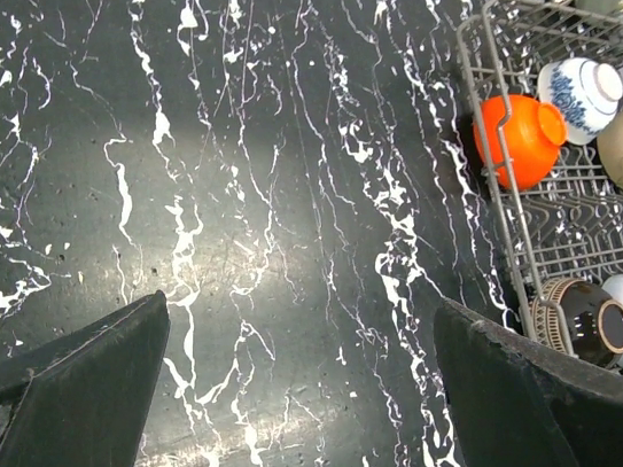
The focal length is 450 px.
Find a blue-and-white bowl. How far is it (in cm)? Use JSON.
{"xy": [581, 86], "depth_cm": 53.7}
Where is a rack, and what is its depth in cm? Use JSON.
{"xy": [573, 226], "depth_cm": 56.7}
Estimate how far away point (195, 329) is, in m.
0.34
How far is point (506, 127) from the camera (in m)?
0.47
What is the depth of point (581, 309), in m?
0.45
